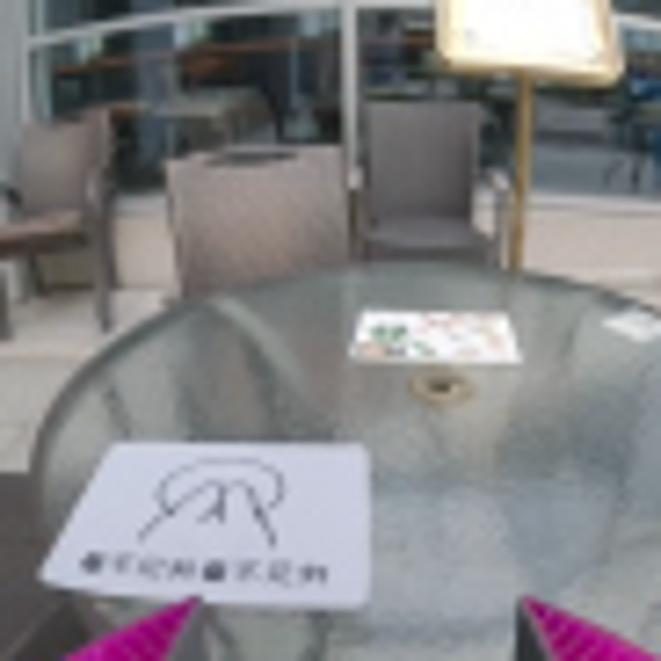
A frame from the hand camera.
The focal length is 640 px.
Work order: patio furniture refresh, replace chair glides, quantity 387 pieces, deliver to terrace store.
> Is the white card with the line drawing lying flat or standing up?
Lying flat
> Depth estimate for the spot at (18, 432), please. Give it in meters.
I'd estimate 2.09 m.
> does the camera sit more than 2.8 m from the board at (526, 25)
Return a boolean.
False
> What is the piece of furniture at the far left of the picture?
A chair with armrests
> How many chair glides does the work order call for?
The work order calls for 387 pieces.
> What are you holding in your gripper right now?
Nothing
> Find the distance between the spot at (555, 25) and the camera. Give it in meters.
I'd estimate 1.30 m.
